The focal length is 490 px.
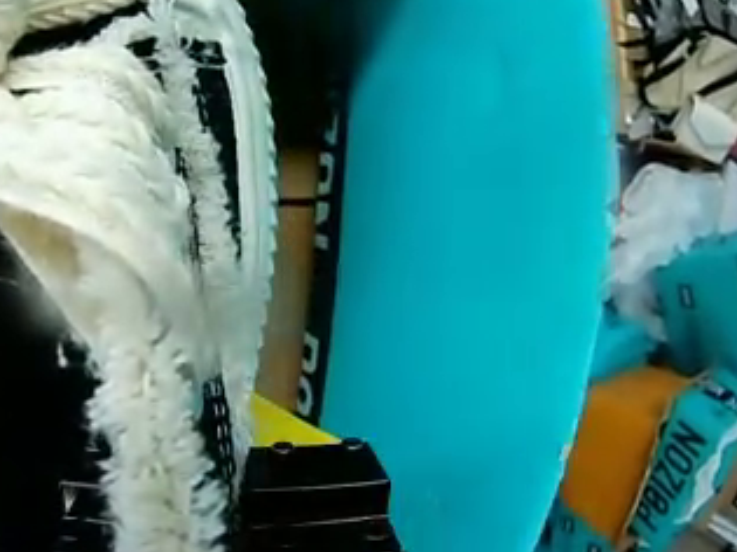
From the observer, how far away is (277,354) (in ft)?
0.774

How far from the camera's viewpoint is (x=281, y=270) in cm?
22.9

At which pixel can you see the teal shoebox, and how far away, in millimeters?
[415,19], 155 millimeters

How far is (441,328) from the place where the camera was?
0.151 metres

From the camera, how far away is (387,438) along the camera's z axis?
0.174 m

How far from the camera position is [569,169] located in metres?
0.108

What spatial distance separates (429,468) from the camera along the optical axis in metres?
0.152

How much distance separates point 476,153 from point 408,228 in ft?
0.129

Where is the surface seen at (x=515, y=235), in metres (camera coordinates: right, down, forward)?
(0.039, -0.010, 0.125)

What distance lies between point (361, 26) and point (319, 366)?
0.484 feet

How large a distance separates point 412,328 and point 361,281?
0.037 metres

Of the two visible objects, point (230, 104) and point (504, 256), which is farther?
point (504, 256)

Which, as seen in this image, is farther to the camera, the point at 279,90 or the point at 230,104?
the point at 279,90

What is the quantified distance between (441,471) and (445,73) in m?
0.122

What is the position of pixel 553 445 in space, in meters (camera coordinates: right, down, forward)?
(0.048, 0.041, 0.111)

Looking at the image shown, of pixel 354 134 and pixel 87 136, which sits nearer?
pixel 87 136

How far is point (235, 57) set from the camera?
9.0cm

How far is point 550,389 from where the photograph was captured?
114mm
